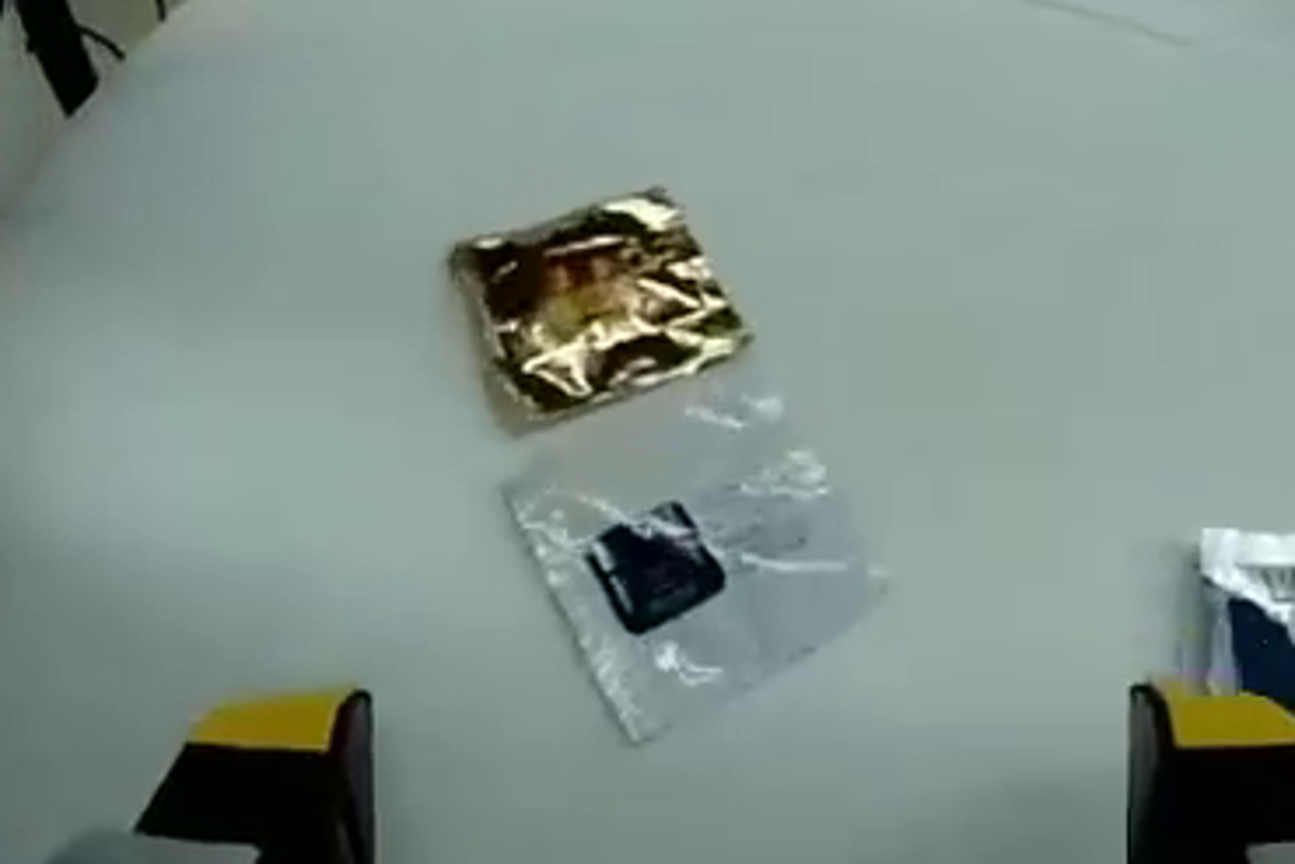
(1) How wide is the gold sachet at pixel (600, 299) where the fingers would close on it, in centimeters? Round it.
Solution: It measures about 6 cm.
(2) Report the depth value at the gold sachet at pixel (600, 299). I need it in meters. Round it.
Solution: Around 0.19 m.
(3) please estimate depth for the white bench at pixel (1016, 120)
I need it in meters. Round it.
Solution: That's 0.26 m.
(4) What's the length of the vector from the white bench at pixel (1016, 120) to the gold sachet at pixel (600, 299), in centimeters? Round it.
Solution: Somewhere around 17 cm.
